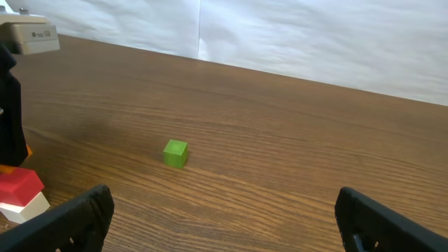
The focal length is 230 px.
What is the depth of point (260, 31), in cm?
56.7
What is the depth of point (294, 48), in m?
0.572
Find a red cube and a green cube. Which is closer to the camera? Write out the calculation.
Red cube: pixel (21, 183), depth ~ 21.8 cm
Green cube: pixel (176, 149), depth ~ 32.0 cm
Compare the depths: 21.8 < 32.0
Closer to the camera: red cube
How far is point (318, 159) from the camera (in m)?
0.369
